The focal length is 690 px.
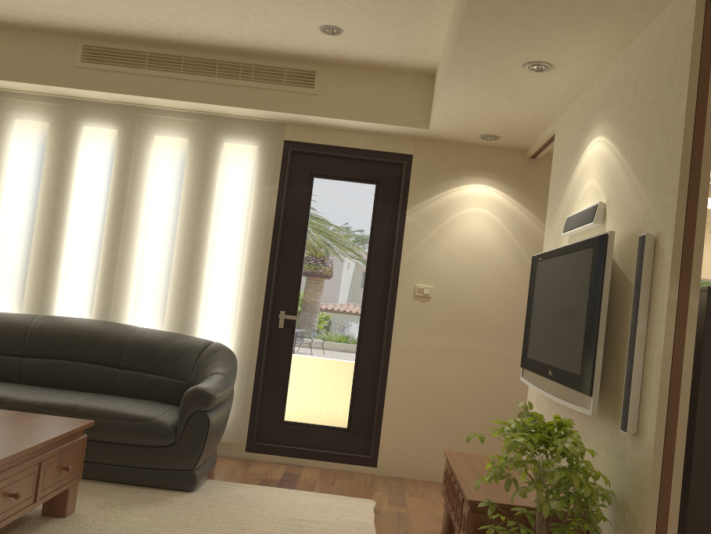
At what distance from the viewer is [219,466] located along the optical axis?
4.98 metres

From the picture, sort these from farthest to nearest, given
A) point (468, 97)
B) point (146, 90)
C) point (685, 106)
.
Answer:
point (146, 90) → point (468, 97) → point (685, 106)

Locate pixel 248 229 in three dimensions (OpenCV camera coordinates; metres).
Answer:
(-0.83, -0.29, 5.37)

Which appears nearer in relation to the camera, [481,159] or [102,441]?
[102,441]

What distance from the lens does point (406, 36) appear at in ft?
14.6

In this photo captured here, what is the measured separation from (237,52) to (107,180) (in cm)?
142

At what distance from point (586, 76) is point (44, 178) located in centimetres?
407

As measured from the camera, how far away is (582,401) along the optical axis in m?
2.95

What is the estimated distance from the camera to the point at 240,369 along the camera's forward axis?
5316 millimetres

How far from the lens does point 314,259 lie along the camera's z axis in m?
5.42

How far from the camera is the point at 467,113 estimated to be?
459cm

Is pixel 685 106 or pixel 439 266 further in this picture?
pixel 439 266

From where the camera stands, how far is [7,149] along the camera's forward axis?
5.46 meters

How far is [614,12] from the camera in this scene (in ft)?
9.43

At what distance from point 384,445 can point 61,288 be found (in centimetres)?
275

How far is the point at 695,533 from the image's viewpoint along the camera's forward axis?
2.63 m

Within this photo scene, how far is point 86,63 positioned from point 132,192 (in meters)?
0.99

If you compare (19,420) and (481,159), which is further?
(481,159)

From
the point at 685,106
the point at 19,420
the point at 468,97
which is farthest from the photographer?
the point at 468,97

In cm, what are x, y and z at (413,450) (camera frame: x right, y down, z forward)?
(44, 140, 527)

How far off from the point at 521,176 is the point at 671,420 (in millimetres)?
3199

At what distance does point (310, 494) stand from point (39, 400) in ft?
5.88

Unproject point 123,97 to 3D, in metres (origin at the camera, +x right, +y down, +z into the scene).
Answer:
(-1.75, -1.27, 5.26)
